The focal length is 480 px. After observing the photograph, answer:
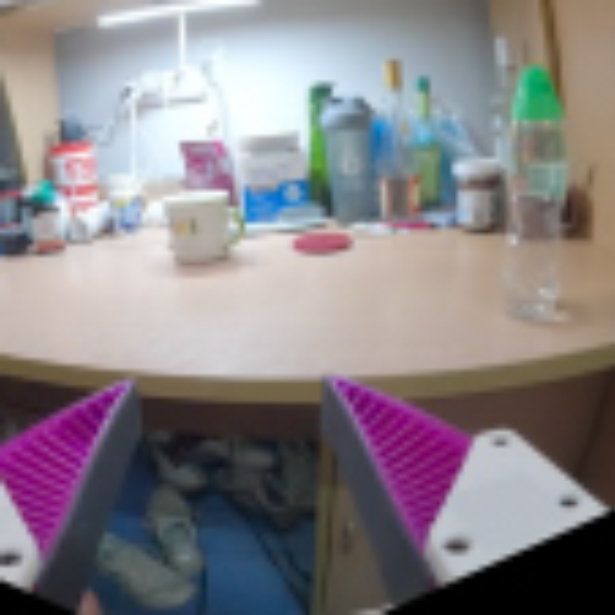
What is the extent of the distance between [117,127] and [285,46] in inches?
18.03

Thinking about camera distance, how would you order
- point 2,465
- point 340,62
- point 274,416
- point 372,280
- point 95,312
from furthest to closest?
point 274,416, point 340,62, point 372,280, point 95,312, point 2,465

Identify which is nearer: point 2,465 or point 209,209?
point 2,465

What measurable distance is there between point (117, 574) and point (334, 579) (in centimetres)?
50.6

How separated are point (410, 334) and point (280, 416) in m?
0.920

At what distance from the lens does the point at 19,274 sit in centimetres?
63.7

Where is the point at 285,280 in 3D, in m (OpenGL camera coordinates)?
(-0.026, 0.033, -0.585)

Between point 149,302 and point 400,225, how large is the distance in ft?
1.432

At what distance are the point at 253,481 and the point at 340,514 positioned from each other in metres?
0.646

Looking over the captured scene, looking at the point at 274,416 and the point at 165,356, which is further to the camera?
the point at 274,416

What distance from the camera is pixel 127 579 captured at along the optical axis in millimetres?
872

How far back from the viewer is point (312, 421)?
4.233ft

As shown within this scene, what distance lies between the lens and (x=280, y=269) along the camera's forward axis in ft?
2.063

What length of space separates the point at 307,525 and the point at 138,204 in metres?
0.880

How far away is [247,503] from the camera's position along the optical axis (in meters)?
1.211

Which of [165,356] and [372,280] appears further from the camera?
[372,280]

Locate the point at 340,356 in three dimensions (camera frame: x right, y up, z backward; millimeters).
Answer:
(28, -42, -404)

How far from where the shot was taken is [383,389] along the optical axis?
37.2 centimetres

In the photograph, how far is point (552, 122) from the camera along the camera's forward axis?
13.84 inches

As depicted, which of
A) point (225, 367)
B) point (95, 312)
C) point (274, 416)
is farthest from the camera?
point (274, 416)

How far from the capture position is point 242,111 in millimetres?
1010

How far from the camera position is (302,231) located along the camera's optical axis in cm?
80.5

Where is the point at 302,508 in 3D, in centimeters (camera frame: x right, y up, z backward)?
(0.5, -52.3, -115.0)
